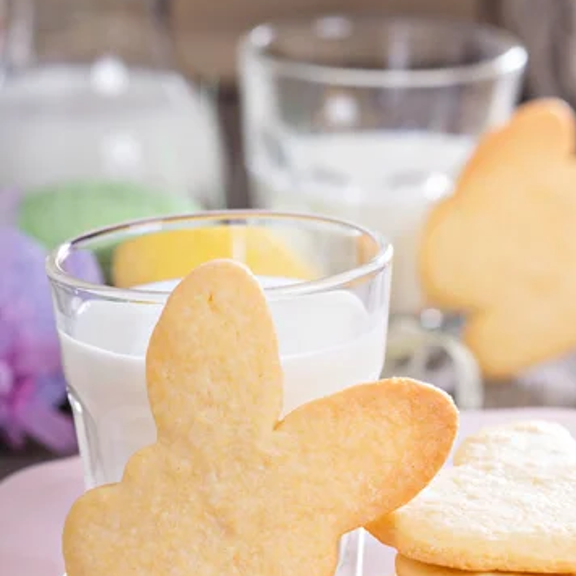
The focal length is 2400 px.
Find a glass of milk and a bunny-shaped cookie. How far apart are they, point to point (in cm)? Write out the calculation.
Glass of milk: at (300, 303), depth: about 52.9 cm
Bunny-shaped cookie: at (238, 497), depth: about 50.4 cm
Difference across the image: about 4.3 cm
Depth difference = 52.9 - 50.4 = 2.5 cm
Straight-line distance = sqrt(difference across the image^2 + depth difference^2) = sqrt(4.3^2 + 2.5^2) = 5.0 cm
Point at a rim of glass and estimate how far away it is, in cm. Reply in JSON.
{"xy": [207, 220], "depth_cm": 58.1}
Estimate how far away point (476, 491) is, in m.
0.516
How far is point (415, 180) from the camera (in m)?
0.842
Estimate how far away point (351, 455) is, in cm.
50.0
